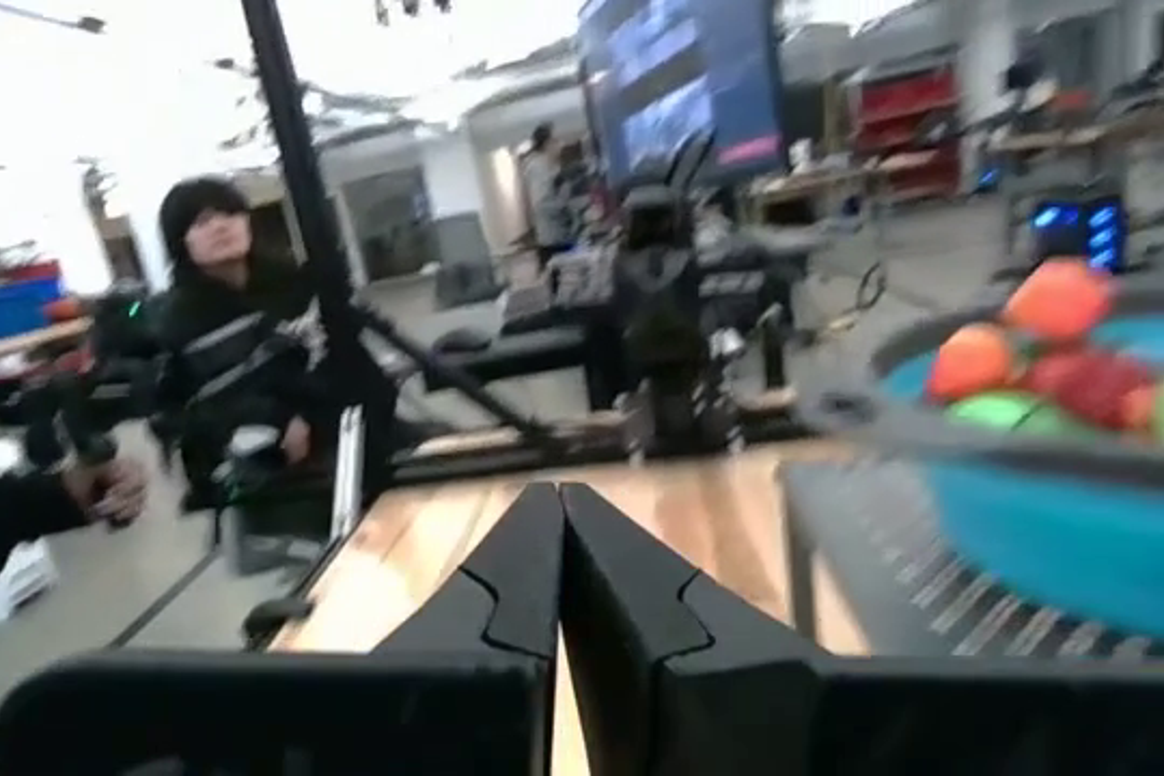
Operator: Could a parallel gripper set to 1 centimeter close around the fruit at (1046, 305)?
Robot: No.
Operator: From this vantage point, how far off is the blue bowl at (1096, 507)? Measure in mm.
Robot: Around 192 millimeters.
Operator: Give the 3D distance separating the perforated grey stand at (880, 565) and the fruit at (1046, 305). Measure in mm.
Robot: Straight line: 120 millimeters.
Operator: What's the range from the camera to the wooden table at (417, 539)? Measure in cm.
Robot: Its depth is about 71.4 centimeters.
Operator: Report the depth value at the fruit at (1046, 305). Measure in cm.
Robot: The fruit at (1046, 305) sits about 26.7 centimeters away.
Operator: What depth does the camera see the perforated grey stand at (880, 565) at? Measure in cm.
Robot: I'd say 28.7 centimeters.
